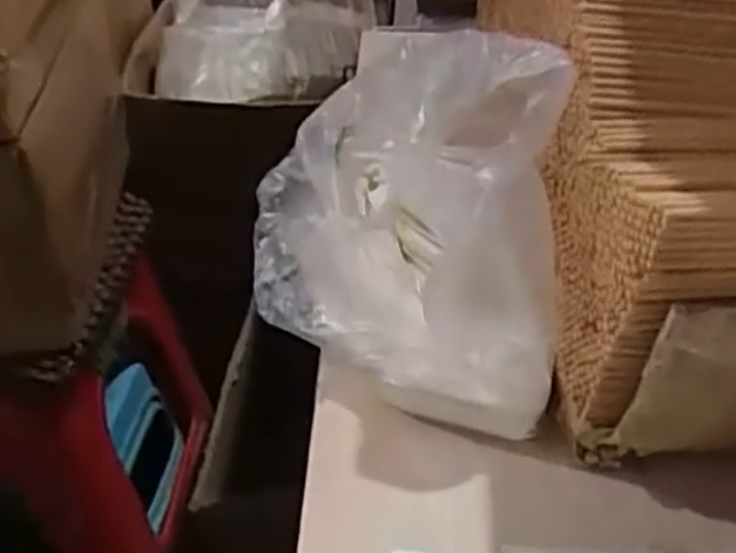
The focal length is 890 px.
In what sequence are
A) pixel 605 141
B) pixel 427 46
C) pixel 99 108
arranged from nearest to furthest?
pixel 605 141, pixel 427 46, pixel 99 108

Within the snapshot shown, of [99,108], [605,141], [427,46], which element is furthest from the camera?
[99,108]

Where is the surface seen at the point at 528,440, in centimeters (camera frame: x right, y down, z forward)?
(9.3, 9.5, 49.8)

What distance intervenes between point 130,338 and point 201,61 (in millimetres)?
318

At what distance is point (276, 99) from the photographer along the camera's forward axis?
1.00m

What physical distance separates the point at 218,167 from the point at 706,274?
0.72 meters

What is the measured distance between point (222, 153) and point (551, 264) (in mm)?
587

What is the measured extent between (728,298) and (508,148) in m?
0.13

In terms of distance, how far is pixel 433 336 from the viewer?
49.8 cm

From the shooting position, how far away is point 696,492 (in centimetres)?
48.8

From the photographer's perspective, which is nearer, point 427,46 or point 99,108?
point 427,46

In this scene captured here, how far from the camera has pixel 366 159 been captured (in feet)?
1.73

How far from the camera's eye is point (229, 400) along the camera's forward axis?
0.95 metres

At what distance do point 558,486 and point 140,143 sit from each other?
699 millimetres

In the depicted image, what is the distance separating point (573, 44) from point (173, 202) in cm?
65.4

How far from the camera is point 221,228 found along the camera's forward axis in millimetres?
1078

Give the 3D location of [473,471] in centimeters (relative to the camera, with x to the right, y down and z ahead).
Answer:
(6.0, 11.0, 48.9)

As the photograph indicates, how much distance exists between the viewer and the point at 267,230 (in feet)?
1.96

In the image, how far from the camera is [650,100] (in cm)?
47.5

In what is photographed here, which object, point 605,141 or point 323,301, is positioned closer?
point 605,141

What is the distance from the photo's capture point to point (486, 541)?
0.46m

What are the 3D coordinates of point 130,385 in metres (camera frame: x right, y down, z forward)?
(-0.270, 0.128, 1.037)
